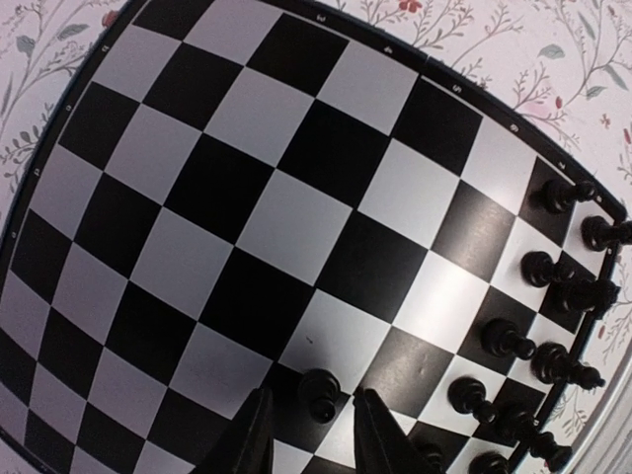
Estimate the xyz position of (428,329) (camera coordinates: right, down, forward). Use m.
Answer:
(0.044, 0.037, 0.121)

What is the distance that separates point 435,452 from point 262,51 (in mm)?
183

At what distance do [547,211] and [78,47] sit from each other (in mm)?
249

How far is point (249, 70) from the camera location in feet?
0.395

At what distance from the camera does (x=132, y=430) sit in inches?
4.46

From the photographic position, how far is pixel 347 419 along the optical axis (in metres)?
0.118

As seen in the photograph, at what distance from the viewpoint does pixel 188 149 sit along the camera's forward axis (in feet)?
0.387

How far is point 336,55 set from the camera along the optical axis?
0.402ft

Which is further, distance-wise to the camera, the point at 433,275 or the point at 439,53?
the point at 439,53

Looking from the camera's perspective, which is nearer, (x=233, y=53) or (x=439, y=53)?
(x=233, y=53)

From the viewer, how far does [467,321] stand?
0.400ft

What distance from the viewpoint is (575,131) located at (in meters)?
0.146

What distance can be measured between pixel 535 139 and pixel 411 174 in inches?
2.66

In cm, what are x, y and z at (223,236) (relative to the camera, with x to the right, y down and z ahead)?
(-3.2, 0.1, 11.8)

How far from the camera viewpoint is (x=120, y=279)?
0.378 feet

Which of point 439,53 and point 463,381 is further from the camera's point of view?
point 439,53

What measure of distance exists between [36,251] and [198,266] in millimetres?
80

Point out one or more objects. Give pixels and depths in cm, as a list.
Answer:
- board (247, 197): 11.9 cm
- black pawn (318, 391): 11.2 cm
